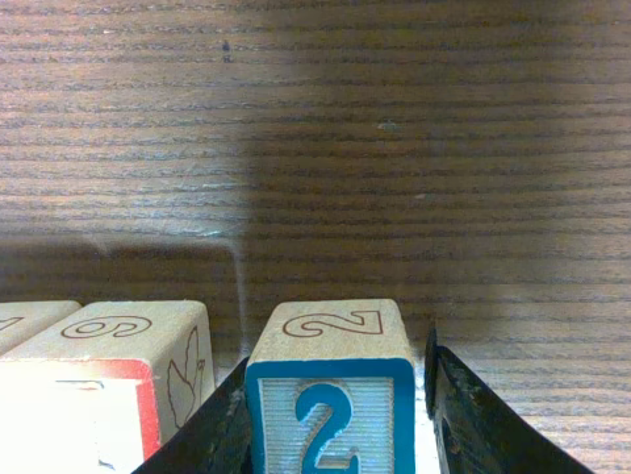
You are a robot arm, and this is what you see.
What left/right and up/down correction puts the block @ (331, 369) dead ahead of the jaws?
left by 0.1 cm, then up by 1.9 cm
